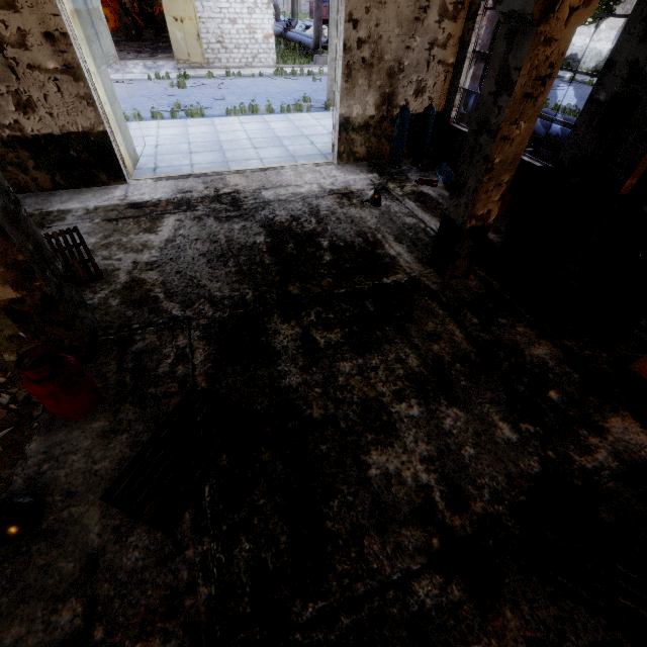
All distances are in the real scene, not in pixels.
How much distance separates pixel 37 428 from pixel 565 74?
35.1m

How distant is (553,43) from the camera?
350 cm

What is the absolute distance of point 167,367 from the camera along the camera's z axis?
421 cm

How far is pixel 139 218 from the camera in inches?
272

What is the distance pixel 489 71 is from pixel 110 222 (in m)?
7.13

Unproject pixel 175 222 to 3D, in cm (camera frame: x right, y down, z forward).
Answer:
(-313, -213, 684)

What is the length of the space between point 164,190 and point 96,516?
726 centimetres

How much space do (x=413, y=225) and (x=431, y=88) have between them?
477cm

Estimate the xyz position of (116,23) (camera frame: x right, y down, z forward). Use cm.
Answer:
(-2093, -3034, 3275)

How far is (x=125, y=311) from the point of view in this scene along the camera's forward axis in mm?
4918

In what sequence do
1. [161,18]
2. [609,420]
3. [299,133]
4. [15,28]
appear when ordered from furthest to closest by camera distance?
[161,18] > [299,133] > [15,28] > [609,420]

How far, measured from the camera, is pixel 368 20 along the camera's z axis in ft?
24.3

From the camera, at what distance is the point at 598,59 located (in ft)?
76.4

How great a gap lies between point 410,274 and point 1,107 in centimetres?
878

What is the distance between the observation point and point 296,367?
427cm

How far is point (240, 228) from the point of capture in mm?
6734

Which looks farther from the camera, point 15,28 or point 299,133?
point 299,133

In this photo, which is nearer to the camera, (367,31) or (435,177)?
(367,31)

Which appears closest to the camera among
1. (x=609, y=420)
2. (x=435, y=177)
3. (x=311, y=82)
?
(x=609, y=420)

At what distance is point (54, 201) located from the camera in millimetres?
7352

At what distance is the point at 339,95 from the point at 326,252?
4967 millimetres

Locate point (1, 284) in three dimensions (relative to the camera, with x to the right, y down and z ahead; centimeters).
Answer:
(-338, -41, 339)

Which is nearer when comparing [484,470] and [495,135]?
[484,470]
